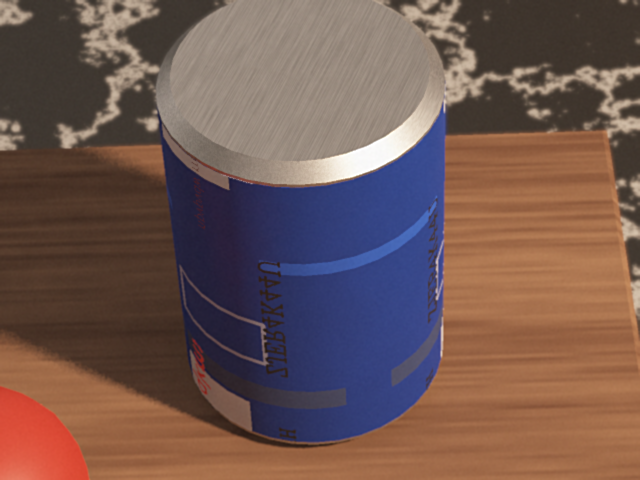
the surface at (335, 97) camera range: 20 inches
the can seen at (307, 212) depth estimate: 20 inches
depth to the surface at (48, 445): 21 inches
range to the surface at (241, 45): 21 inches
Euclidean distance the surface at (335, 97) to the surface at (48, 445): 4 inches
